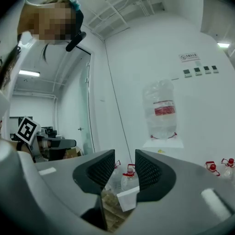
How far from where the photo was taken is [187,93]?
472mm

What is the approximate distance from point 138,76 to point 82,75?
1.856 meters

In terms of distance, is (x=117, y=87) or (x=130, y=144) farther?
(x=117, y=87)

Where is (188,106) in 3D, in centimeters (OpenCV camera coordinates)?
(68.8, -10.4, 47.0)

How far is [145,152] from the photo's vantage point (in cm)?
8.8

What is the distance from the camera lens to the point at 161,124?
0.439m

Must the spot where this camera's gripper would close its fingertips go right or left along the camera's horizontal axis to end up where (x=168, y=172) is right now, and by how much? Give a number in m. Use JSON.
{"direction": "right", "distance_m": 0.039}

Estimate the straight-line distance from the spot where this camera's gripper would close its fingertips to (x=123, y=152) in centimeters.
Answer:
93.2

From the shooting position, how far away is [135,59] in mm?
793

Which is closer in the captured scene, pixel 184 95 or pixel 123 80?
pixel 184 95

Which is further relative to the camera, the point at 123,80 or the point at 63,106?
the point at 63,106

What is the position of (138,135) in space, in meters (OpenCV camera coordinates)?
(0.247, 0.219, 0.792)

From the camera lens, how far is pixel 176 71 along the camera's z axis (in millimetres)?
510

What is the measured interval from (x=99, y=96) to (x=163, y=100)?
0.889 m

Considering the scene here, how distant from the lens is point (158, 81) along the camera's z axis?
407 millimetres

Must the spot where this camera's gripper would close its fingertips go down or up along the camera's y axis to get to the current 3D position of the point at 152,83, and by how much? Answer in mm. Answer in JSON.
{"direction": "up", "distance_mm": 308}

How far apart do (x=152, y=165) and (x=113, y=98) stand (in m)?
1.019

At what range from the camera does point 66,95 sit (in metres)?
2.670

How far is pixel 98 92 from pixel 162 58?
99.5 cm

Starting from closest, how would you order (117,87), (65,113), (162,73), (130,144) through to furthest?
(162,73) → (130,144) → (117,87) → (65,113)

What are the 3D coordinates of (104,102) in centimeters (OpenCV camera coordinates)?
(-21.7, -23.6, 108.6)

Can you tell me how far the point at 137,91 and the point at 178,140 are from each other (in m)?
0.669

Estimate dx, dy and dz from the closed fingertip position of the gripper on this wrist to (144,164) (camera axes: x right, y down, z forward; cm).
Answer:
(2.8, 0.9, -3.4)

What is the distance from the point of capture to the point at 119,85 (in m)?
0.949

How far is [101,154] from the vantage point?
9.2 centimetres

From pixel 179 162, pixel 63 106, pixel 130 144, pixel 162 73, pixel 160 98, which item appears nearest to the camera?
pixel 179 162

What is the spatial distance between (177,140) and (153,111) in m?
0.298
